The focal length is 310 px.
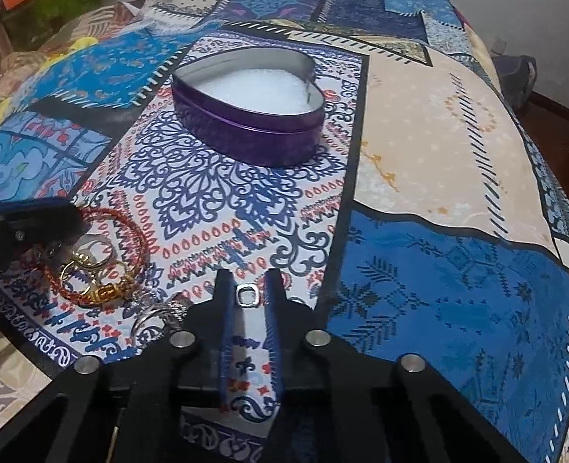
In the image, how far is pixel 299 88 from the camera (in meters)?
0.19

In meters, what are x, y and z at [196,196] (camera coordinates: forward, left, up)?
(0.154, 0.046, 0.018)

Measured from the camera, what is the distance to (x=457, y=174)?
0.18m

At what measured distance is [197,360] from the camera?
0.242 ft

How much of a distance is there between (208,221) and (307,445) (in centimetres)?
10.8

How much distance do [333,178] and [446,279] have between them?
8.2 cm

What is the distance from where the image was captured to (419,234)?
14.8 centimetres

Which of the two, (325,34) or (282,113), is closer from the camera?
(282,113)

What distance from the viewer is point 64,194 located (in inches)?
6.60

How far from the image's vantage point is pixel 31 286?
0.12m

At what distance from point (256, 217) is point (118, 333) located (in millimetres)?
83

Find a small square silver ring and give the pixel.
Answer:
[246,296]

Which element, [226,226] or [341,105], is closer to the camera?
[226,226]

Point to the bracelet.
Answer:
(118, 223)

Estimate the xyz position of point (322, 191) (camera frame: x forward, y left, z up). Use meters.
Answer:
(0.162, -0.020, 0.021)

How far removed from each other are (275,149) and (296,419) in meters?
0.13

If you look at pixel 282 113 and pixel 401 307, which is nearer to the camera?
pixel 401 307

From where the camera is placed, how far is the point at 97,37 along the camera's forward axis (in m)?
0.75

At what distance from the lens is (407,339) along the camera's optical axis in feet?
0.34
